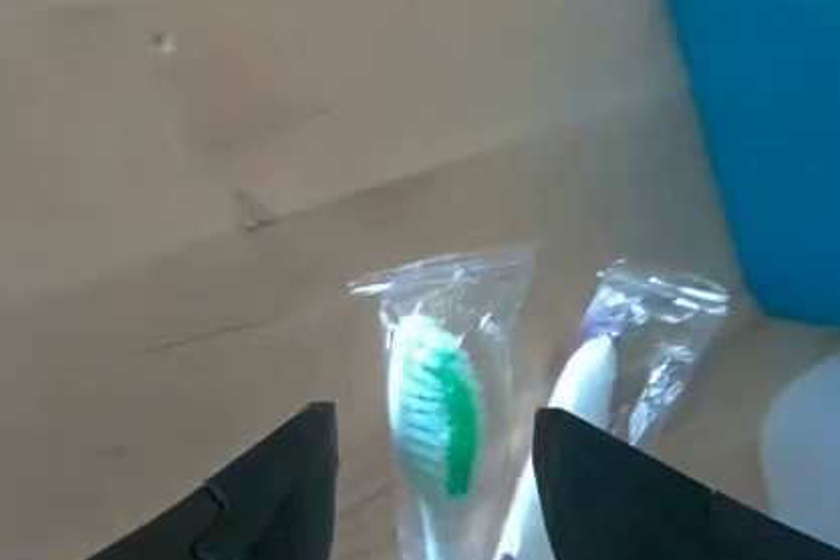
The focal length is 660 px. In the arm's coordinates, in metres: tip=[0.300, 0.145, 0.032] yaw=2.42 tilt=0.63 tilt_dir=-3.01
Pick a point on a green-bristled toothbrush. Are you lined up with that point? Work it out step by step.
Green-bristled toothbrush: pixel (430, 424)
Spot straight below the gripper: (390, 439)
Offset right in the image ≈ 0.006 m
Offset up in the image ≈ 0.002 m
Image right, in the arm's axes = (cos(yaw), sin(yaw)) = (cos(2.42), sin(2.42)) = (-0.751, 0.661)
Image up, in the arm's axes = (-sin(yaw), cos(yaw)) = (-0.661, -0.751)
Move = offset right × image right + offset up × image up = 0.006 × (-0.751, 0.661) + 0.002 × (-0.661, -0.751) = (-0.006, 0.002) m
Goal = tip + move = (0.300, 0.145) + (-0.006, 0.002) = (0.294, 0.147) m
Length of the move = √((-0.006)² + 0.002²) = 0.006 m
Lined up (within 0.02 m)? 0.006 < 0.02, so yes
